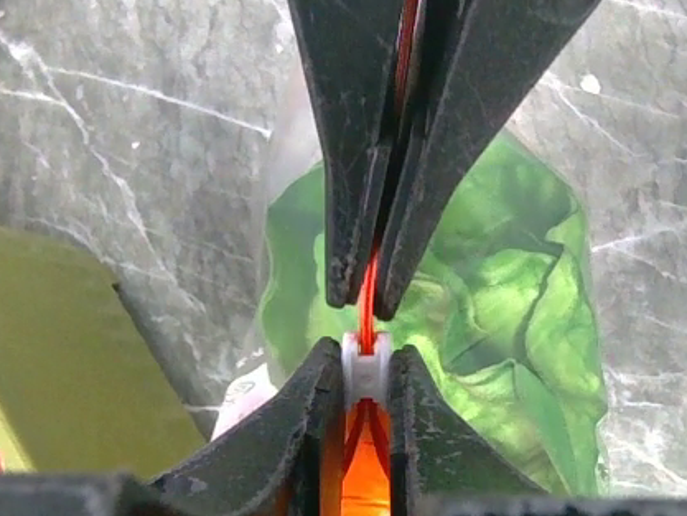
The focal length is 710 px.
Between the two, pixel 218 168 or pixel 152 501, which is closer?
pixel 152 501

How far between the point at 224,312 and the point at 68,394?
0.414 ft

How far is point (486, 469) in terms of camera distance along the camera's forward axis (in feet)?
0.271

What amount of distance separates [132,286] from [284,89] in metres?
0.152

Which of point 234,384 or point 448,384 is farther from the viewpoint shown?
point 234,384

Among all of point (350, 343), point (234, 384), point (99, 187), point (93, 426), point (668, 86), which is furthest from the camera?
point (99, 187)

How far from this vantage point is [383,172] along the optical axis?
11.6cm

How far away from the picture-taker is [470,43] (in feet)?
0.310

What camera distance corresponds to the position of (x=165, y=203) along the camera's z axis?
445mm

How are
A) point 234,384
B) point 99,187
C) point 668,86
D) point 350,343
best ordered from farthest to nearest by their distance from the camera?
point 99,187 → point 234,384 → point 668,86 → point 350,343

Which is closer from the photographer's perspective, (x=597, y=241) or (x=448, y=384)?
(x=448, y=384)

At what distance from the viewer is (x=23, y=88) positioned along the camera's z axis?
483mm

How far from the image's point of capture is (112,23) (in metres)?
0.466

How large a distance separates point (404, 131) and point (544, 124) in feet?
0.942

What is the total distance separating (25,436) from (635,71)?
33.1cm

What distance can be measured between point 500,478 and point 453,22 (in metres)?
0.059

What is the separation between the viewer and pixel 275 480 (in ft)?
0.258

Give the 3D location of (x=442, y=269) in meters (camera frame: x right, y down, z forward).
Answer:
(0.024, 0.003, 0.167)

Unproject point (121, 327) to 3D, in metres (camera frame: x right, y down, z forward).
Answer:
(-0.122, 0.039, 0.403)

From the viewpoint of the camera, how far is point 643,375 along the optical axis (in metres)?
0.355

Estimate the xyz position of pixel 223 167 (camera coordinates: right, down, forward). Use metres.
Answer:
(-0.071, -0.054, 0.435)

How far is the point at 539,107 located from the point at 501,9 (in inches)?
12.10

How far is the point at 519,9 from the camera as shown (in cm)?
8.9
